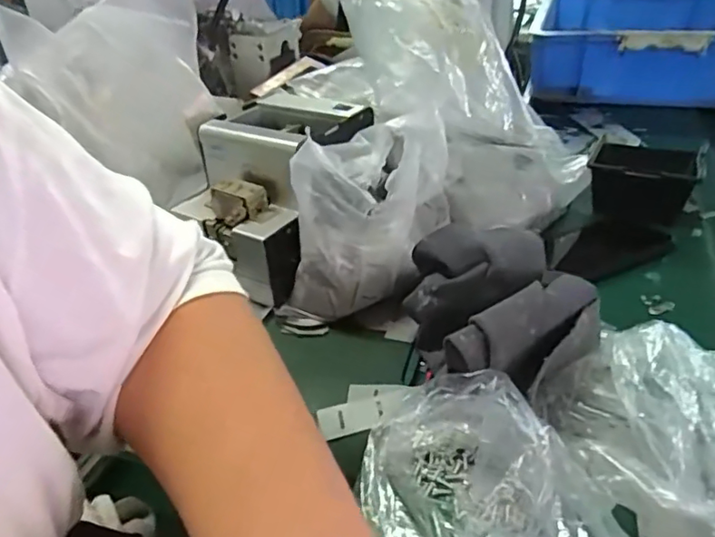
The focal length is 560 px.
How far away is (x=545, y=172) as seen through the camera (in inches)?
24.02

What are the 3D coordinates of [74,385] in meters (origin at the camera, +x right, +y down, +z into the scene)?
(-0.134, 0.055, 0.266)

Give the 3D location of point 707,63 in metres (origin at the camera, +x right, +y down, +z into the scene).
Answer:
(0.565, -0.331, 0.910)

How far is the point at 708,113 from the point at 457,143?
2.171 feet

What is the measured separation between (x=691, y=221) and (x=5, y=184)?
2.217ft

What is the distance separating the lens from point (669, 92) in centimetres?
96.5

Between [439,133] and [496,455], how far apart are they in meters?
0.299

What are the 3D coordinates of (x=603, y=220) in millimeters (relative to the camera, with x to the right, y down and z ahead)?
(295, -57, 674)

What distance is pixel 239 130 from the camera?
535 millimetres

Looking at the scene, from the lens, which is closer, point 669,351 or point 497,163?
point 669,351

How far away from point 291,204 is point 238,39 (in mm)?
303

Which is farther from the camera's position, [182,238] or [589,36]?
[589,36]

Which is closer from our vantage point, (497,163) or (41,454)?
(41,454)

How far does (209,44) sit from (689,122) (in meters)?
0.832

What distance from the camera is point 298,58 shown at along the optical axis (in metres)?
0.779

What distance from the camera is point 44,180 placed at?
0.243 meters

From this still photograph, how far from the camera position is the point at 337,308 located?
0.492 metres

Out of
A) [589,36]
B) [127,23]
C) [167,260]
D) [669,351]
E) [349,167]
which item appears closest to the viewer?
[167,260]

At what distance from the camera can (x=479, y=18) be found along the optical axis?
656mm

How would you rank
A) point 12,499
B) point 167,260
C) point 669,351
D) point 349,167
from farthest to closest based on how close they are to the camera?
point 349,167, point 669,351, point 167,260, point 12,499

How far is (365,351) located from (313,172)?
0.158 meters

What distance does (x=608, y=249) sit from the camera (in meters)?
0.617

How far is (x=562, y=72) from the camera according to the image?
1.013m
